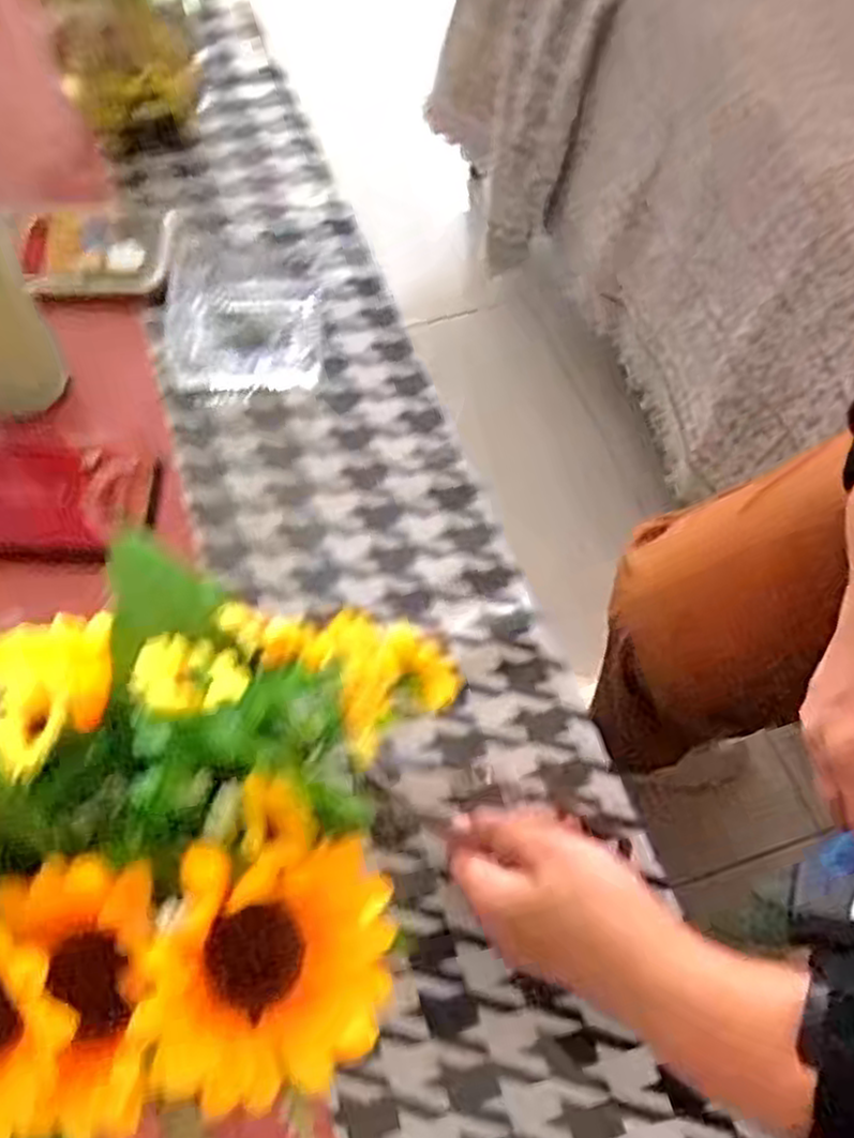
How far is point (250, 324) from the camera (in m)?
0.550
